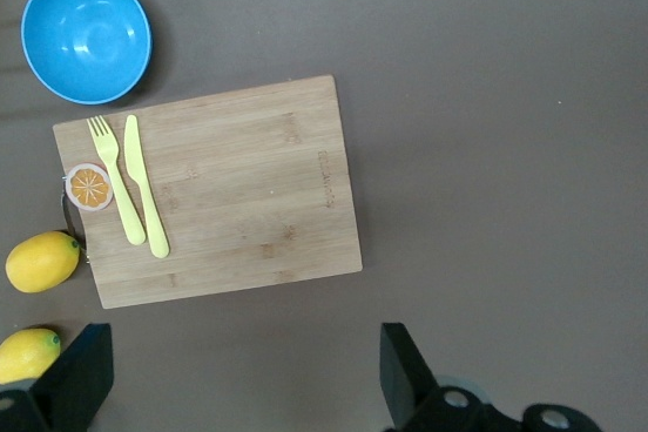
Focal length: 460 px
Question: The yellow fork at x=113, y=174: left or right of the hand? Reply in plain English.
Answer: Left, as far as I can tell.

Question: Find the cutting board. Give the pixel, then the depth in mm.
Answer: x=238, y=190, 533 mm

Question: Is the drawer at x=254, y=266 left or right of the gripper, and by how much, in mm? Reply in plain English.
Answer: I don't see the drawer anywhere in the frame.

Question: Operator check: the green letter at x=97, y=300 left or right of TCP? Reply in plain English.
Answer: I can't tell, because I don't see any green letter.

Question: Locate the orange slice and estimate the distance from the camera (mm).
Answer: x=89, y=186, 534 mm

